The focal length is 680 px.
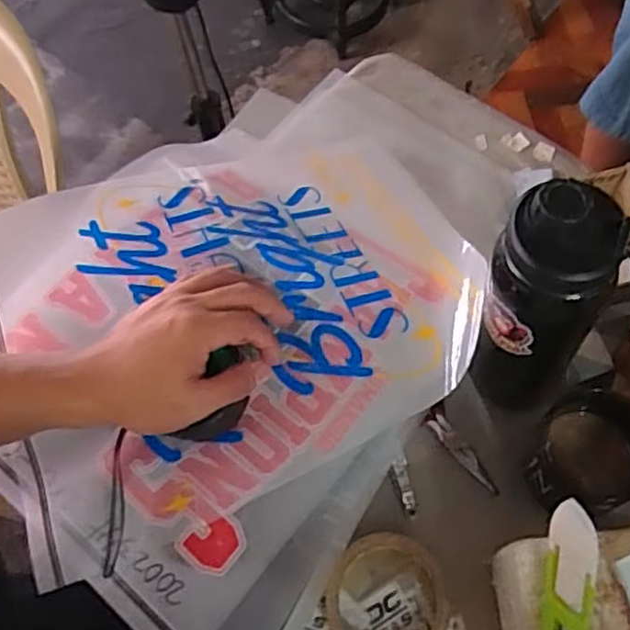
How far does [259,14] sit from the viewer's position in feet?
5.949

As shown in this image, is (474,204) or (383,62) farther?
(383,62)

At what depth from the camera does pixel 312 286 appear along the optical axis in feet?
1.781

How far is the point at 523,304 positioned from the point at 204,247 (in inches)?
10.34

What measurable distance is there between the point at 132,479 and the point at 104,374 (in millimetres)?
91

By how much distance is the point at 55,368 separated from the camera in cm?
43.9

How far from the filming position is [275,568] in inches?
19.20

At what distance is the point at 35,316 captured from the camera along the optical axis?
53.8cm

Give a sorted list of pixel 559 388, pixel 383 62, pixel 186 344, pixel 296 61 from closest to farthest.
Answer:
1. pixel 186 344
2. pixel 559 388
3. pixel 383 62
4. pixel 296 61

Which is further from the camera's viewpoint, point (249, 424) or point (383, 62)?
point (383, 62)

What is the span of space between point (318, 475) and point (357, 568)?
0.412 feet

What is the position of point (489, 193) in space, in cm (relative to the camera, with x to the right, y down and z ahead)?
(17.2, -12.3, 65.7)

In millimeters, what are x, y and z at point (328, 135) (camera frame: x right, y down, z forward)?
(14, -187, 687)

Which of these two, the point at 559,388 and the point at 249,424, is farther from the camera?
the point at 559,388

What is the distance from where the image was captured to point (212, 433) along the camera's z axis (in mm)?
481

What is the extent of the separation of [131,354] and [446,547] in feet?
0.990

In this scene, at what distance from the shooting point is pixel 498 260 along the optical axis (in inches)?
17.75

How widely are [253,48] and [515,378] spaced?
147.0 cm

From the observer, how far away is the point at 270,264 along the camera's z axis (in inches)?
21.73

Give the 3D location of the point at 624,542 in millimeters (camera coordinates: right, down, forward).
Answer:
(200, 144, 442)

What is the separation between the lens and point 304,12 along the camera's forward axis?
69.15 inches

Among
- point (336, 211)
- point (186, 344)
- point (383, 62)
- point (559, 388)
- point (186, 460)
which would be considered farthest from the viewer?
point (383, 62)

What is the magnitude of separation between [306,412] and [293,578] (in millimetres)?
114
